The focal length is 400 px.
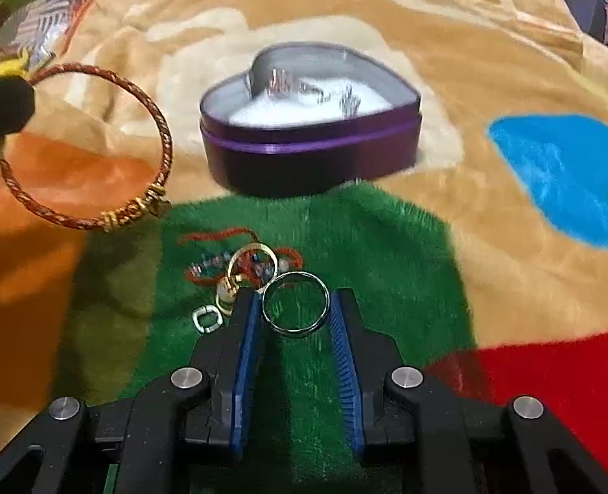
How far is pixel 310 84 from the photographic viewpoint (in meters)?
0.21

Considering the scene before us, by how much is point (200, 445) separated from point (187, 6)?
346 mm

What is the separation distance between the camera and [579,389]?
0.11 meters

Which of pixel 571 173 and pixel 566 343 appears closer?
pixel 566 343

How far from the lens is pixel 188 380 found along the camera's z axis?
0.08m

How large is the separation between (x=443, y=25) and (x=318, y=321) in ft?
0.83

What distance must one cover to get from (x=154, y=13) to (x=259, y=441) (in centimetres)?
35.5

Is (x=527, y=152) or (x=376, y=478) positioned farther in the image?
(x=527, y=152)

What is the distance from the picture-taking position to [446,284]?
0.456ft

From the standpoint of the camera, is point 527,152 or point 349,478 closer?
point 349,478

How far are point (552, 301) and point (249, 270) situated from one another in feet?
0.38

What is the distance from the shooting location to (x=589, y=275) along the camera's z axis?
0.438 ft

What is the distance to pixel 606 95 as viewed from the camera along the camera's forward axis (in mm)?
215

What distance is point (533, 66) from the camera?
0.23 m

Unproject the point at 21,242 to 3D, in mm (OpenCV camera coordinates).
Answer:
(-116, 1, 136)

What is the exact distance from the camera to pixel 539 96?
20.9cm

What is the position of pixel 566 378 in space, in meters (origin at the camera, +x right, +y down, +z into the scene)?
(0.090, 0.048, 0.112)

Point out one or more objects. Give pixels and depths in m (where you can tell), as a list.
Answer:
- red cord (237, 264)
- tin (312, 131): 0.154 m
- patchwork fleece blanket (561, 164): 0.176 m
- silver ring (295, 303)
- bangle (88, 144)
